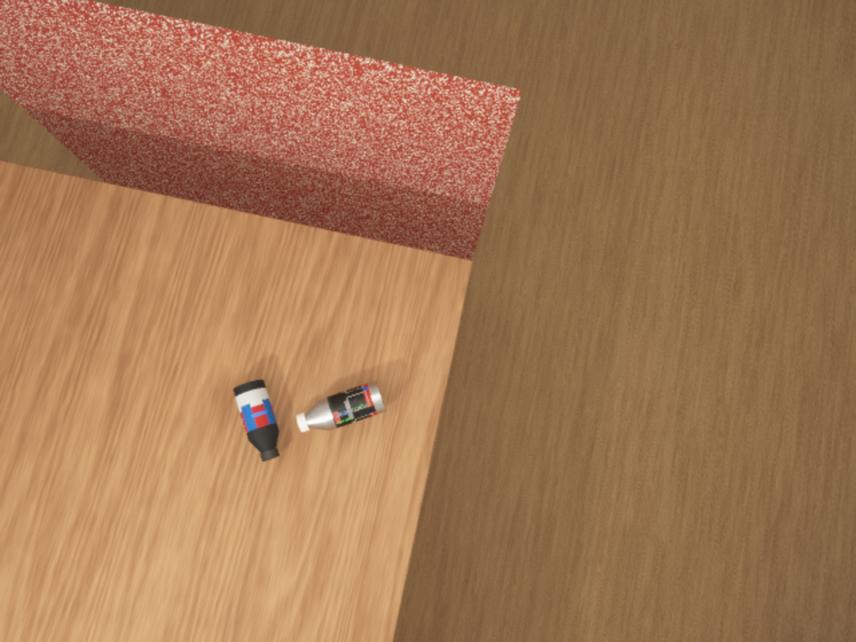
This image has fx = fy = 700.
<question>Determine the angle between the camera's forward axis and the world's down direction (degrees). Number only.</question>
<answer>11</answer>
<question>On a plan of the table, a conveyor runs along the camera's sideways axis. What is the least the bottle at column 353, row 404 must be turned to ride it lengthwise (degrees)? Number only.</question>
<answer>19</answer>
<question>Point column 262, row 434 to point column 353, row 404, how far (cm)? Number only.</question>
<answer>15.5</answer>
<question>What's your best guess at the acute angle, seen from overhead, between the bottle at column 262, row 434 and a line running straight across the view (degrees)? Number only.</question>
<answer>71</answer>
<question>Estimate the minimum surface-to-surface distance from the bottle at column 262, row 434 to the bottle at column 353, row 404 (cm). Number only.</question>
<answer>3.6</answer>
